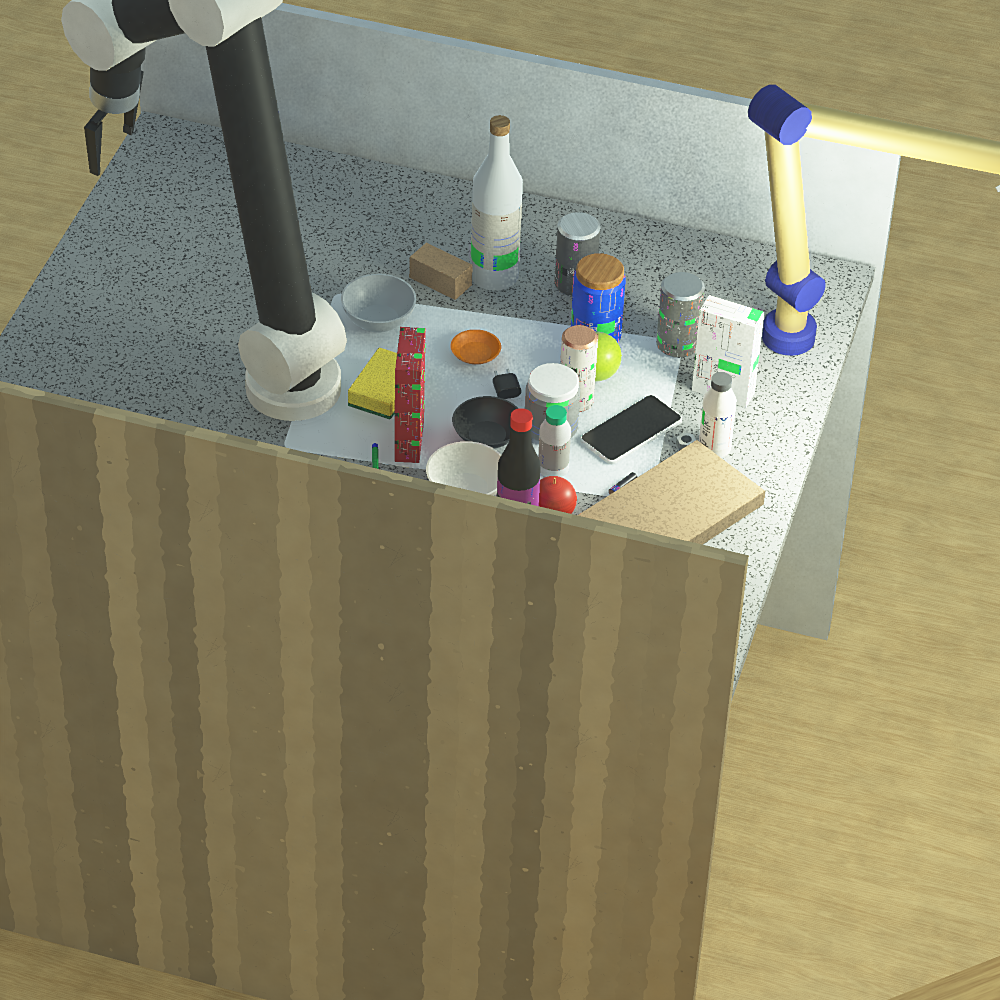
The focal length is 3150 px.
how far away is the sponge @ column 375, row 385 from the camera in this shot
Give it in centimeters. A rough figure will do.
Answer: ~470 cm
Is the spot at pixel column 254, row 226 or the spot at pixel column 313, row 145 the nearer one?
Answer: the spot at pixel column 254, row 226
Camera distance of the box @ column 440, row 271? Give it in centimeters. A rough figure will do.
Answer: ~487 cm
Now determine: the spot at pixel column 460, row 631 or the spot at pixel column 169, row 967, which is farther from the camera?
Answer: the spot at pixel column 169, row 967
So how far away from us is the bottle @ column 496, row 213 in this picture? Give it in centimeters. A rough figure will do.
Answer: ~480 cm
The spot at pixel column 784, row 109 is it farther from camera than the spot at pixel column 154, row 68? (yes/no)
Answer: no
